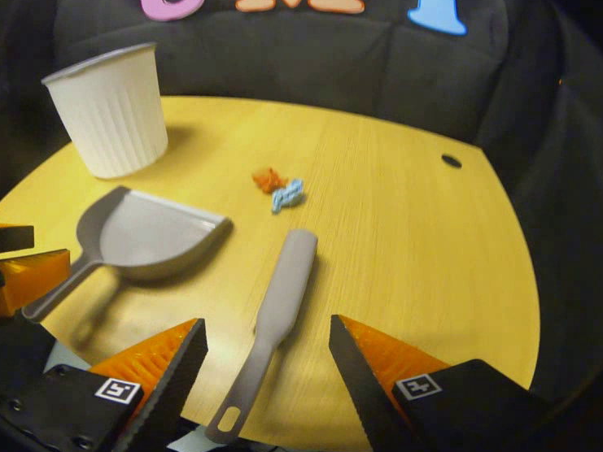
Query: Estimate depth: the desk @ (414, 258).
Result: Approximately 30.0 centimetres.
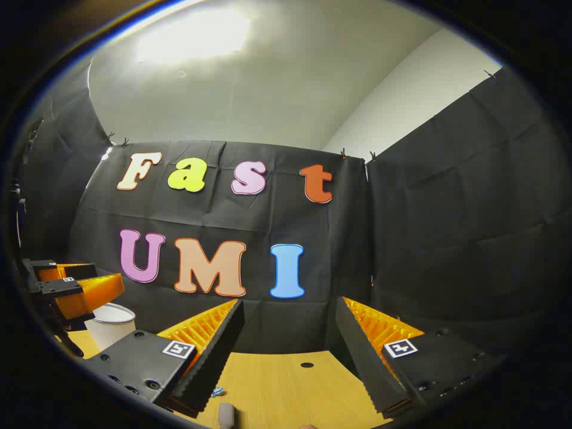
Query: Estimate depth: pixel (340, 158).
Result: Approximately 104.6 centimetres.
